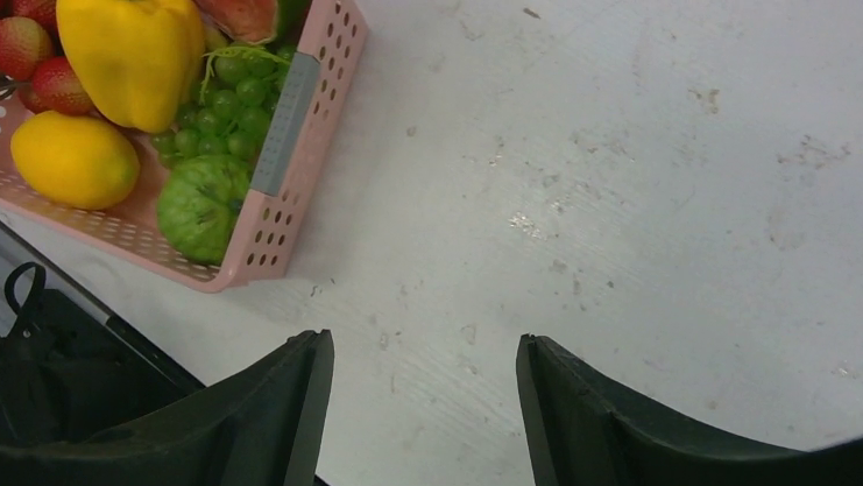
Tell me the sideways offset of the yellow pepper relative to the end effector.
left by 17.2 centimetres
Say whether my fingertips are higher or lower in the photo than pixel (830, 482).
higher
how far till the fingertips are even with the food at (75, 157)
about 19.9 centimetres
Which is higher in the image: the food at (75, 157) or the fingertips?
the food at (75, 157)
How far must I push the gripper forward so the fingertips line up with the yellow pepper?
about 21.3 centimetres
